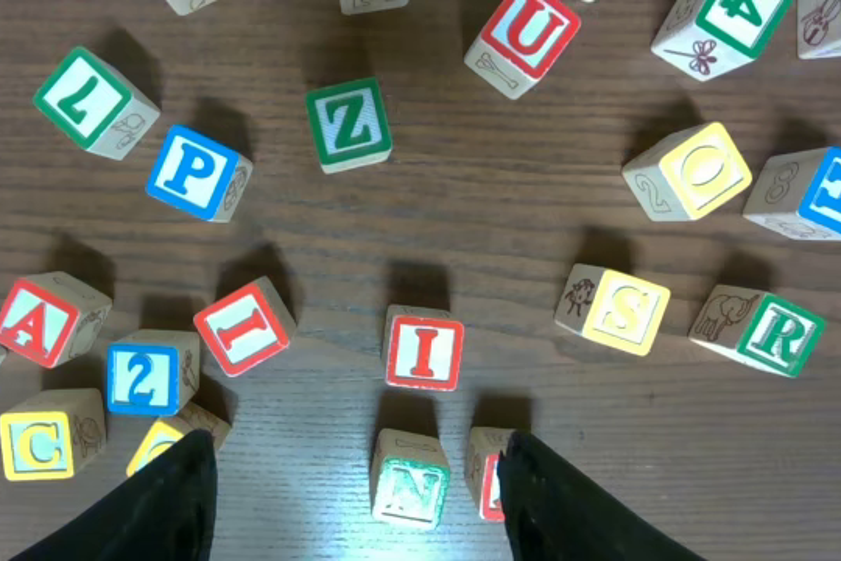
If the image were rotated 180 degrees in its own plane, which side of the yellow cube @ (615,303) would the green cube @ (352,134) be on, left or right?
right
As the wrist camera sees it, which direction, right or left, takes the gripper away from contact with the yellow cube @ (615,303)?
left
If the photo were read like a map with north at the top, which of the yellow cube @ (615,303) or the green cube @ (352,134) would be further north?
the green cube
